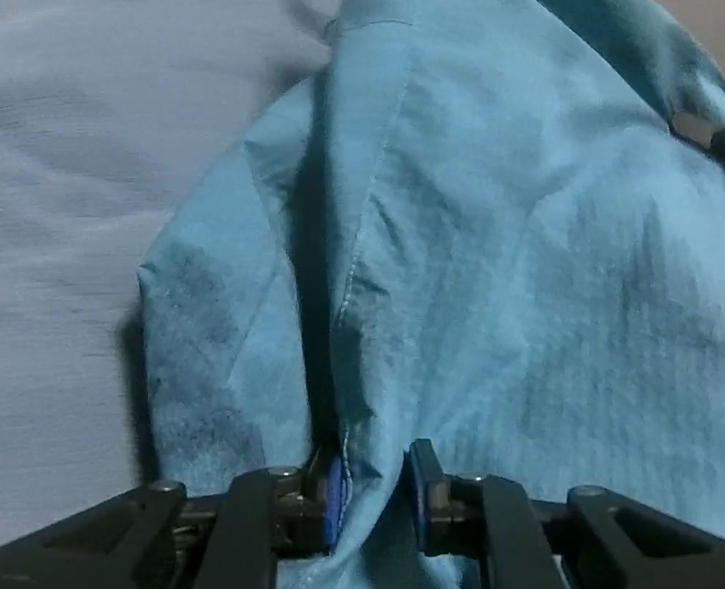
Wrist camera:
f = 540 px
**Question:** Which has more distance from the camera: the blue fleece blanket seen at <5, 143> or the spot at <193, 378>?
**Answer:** The blue fleece blanket seen at <5, 143>, by depth.

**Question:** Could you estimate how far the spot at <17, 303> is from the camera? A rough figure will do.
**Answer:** The depth is 156 mm.

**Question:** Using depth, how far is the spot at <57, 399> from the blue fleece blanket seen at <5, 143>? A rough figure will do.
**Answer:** Roughly 111 mm in a straight line.

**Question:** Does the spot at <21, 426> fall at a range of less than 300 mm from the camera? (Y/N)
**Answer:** Y

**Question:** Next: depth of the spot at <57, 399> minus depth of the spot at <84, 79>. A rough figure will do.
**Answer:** -62 mm.

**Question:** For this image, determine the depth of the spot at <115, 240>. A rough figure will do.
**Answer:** Estimated at 185 mm.

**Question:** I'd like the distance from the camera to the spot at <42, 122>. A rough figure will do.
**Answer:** I'd estimate 190 mm.

